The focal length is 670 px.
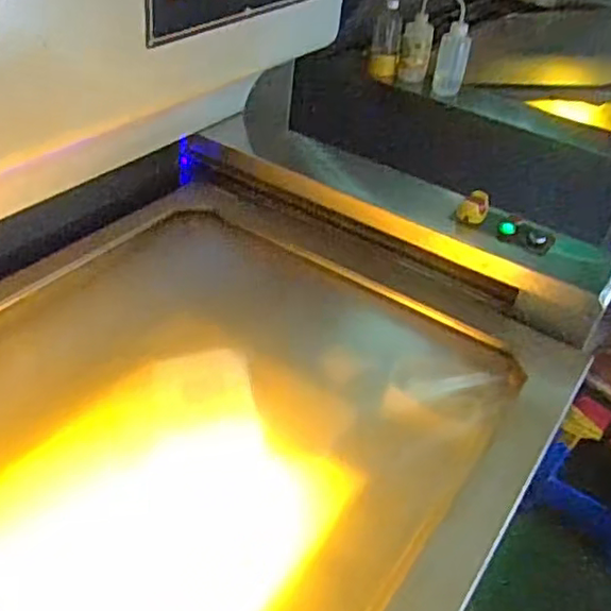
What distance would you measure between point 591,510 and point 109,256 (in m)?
1.466

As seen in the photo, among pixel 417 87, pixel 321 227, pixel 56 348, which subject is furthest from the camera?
pixel 417 87

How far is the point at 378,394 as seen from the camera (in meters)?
1.280

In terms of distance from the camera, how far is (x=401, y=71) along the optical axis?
72.65 inches

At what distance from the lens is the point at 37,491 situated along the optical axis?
0.987 meters

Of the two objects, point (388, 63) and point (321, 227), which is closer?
point (321, 227)

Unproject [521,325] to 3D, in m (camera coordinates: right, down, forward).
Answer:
(0.386, 0.036, 1.212)

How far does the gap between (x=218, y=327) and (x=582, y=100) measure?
182.4 cm

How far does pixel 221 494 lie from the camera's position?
1.032m

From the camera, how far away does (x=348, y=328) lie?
1303 mm

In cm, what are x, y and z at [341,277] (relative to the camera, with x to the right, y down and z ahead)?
(6.9, -5.3, 129.0)

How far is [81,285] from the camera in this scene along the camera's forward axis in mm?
1255

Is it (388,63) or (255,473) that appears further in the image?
(388,63)

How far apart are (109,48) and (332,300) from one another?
0.617 metres

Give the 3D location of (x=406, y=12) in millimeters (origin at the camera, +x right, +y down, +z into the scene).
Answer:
(266, -775, 1789)

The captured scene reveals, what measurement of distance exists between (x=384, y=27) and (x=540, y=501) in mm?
1392

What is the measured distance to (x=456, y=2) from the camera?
66.77 inches

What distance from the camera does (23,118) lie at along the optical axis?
838 mm

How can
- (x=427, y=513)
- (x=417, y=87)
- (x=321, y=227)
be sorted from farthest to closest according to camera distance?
(x=417, y=87) > (x=321, y=227) > (x=427, y=513)

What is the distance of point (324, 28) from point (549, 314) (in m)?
0.681

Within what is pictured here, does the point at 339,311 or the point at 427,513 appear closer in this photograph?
the point at 427,513

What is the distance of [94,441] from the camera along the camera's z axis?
107.3 cm

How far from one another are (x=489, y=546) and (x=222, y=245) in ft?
2.447
